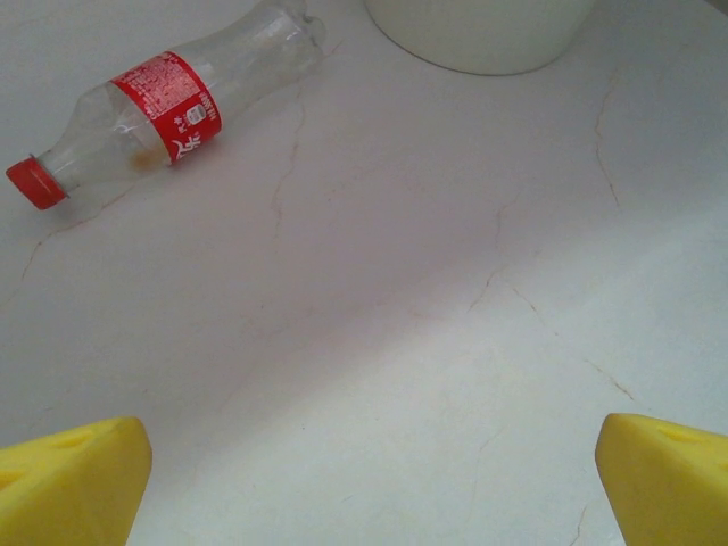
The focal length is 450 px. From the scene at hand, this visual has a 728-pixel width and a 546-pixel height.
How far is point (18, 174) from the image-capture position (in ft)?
0.868

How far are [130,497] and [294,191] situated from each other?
264 mm

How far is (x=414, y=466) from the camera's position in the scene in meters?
0.254

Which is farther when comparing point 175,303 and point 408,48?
point 408,48

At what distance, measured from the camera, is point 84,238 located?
0.973 ft

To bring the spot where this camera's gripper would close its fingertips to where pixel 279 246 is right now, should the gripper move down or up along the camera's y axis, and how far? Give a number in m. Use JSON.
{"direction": "up", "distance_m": 0.053}

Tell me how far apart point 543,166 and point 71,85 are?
0.386m

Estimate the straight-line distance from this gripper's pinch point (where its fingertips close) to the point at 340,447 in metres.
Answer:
0.174

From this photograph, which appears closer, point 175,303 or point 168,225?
point 175,303

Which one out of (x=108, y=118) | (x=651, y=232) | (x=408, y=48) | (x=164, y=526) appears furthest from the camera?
(x=408, y=48)

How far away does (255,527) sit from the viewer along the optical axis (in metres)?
0.233

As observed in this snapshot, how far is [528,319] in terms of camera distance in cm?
30.2

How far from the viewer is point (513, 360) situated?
288 mm

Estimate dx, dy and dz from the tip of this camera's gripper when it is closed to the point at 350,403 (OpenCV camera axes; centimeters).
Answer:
(-1.0, 4.3, 17.3)

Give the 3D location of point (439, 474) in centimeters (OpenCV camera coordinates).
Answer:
(4.3, 11.5, 25.3)

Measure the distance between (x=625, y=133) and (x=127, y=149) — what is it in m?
0.400

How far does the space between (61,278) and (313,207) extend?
16.9 cm

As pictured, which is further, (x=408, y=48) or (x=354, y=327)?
(x=408, y=48)

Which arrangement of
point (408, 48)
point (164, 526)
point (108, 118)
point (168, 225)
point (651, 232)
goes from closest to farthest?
point (164, 526) → point (108, 118) → point (168, 225) → point (651, 232) → point (408, 48)

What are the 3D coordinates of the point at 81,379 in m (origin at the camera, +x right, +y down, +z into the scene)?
(-0.164, 0.062, 0.257)

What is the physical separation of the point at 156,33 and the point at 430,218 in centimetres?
29.4

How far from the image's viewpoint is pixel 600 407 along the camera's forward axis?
0.917ft

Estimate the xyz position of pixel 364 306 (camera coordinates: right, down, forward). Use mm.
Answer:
(0, 22, 295)

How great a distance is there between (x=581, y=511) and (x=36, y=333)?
13.20 inches

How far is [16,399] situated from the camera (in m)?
0.249

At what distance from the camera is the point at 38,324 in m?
0.268

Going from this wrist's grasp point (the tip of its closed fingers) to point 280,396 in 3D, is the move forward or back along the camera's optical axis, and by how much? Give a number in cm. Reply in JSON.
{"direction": "forward", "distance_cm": 17.0}
